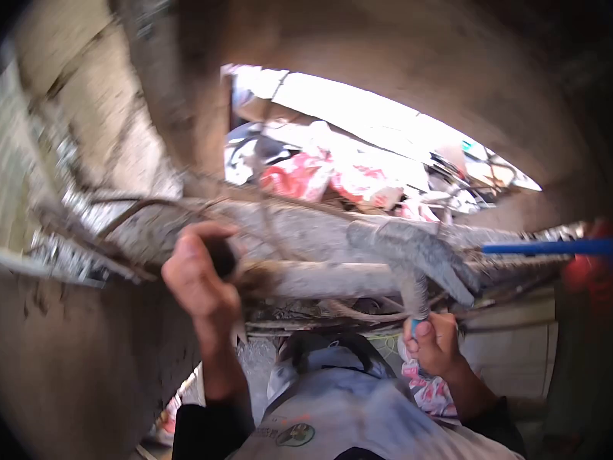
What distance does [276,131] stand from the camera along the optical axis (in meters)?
1.186

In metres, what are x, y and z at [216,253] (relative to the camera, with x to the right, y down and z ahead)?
(-0.077, 0.020, 0.190)

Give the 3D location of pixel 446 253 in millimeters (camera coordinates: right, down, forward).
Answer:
(104, 18, 153)

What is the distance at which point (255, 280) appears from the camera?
0.763 feet

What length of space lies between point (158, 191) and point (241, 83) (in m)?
0.930

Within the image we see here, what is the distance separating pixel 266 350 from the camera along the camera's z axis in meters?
1.537

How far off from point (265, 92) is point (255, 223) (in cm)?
119.0

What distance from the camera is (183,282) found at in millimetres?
170

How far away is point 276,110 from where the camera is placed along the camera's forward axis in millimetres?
1254

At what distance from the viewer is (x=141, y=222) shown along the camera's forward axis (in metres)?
0.284

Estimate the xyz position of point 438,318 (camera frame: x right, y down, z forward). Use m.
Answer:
(0.154, 0.104, 0.231)

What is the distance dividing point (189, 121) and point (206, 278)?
17.5 cm

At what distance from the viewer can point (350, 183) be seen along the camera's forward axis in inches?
38.64

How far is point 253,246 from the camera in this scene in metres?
0.315

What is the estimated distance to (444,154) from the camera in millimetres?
1594
